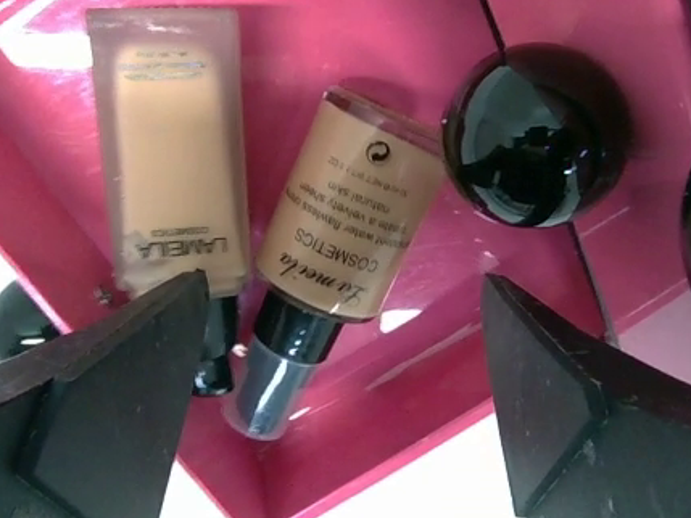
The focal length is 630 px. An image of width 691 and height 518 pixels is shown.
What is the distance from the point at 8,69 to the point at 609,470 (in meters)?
0.16

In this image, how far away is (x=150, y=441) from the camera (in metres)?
0.12

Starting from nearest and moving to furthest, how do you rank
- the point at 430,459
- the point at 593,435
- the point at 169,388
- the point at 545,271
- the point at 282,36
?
the point at 593,435, the point at 169,388, the point at 282,36, the point at 545,271, the point at 430,459

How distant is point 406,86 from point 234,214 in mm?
66

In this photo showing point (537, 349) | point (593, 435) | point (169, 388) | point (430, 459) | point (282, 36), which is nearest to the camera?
point (593, 435)

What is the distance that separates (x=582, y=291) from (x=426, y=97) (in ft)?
0.26

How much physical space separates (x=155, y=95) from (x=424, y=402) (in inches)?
4.67

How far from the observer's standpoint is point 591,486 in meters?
0.08

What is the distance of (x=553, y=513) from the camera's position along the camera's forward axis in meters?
0.09

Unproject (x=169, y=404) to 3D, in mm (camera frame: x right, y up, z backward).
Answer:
(-34, -28, -126)

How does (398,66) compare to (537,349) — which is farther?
(398,66)

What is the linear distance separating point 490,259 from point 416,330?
3.4cm

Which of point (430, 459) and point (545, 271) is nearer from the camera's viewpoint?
point (545, 271)

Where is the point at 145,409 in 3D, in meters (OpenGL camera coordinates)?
(-0.034, -0.026, -0.112)

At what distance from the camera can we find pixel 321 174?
0.509 feet

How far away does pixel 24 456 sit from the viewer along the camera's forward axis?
0.07 meters

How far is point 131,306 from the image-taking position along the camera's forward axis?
4.78 inches

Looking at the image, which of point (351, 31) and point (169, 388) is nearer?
point (169, 388)

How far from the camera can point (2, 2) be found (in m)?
0.16

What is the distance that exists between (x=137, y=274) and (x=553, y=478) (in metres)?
0.10

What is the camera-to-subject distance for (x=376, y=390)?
21.2 centimetres

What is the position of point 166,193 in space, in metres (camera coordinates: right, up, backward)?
(-0.041, 0.015, -0.146)

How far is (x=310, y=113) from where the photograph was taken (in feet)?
0.59
